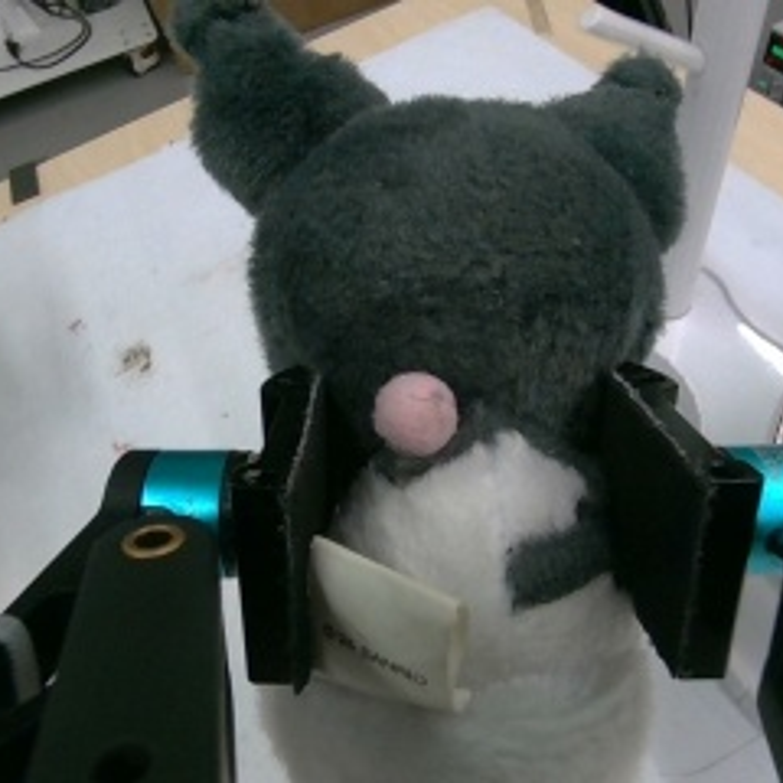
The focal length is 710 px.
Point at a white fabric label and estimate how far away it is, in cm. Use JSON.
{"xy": [389, 624], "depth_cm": 7.6}
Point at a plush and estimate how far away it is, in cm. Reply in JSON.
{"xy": [468, 220], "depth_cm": 8.3}
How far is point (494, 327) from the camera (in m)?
0.08
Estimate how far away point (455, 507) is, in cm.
8.2
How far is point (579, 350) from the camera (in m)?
0.09
